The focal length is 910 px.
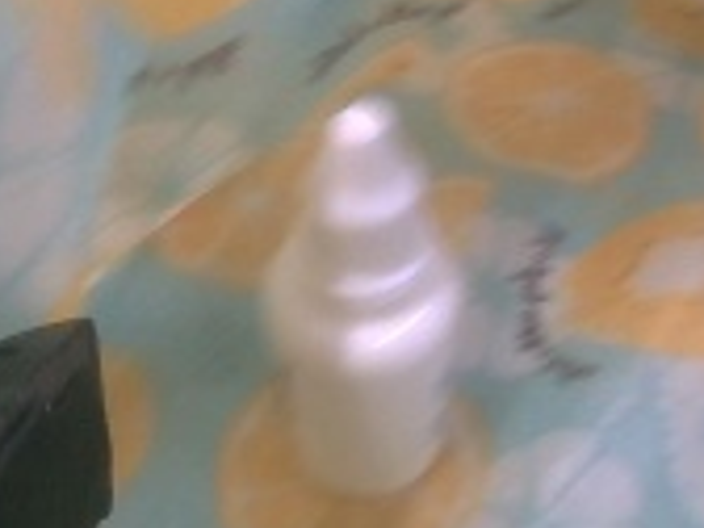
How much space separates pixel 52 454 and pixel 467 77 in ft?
0.56

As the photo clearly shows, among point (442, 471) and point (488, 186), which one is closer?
point (442, 471)

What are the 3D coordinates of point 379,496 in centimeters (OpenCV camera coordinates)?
(0.5, 4.4, 16.8)

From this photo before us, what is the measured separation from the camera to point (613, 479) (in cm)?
16.6

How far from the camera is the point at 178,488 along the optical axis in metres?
0.17

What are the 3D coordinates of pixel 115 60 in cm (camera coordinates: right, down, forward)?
(-6.1, -5.2, 23.8)

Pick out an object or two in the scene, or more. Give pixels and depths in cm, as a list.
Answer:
- bottle (366, 328): 14.4 cm

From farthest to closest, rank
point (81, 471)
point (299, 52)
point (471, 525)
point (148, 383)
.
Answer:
point (299, 52), point (148, 383), point (471, 525), point (81, 471)

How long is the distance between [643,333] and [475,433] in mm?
41

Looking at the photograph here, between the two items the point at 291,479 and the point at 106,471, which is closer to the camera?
the point at 106,471

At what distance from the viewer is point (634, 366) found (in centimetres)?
17.9

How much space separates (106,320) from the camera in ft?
0.63

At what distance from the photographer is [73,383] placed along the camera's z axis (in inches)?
3.48

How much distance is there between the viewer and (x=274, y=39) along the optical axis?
239 mm

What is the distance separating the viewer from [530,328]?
7.46 inches

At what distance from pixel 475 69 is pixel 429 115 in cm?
2.0

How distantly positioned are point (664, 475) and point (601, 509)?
14mm

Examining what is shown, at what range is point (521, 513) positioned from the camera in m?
0.16
